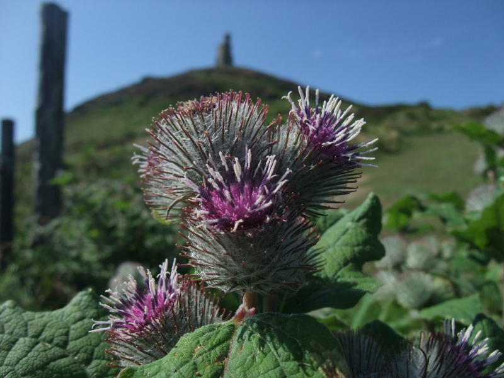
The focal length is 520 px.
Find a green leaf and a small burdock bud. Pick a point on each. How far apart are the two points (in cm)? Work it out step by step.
Green leaf: pixel (344, 261), depth ≈ 17.2 cm
Small burdock bud: pixel (155, 315), depth ≈ 14.5 cm
Difference across the image ≈ 5.9 cm
Depth difference = 17.2 − 14.5 = 2.7 cm
Straight-line distance = √(difference across the image² + depth difference²) = √(5.9² + 2.7²) = 6.5 cm
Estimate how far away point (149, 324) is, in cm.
14.4
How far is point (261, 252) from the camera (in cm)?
13.4
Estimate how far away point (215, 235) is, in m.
0.13
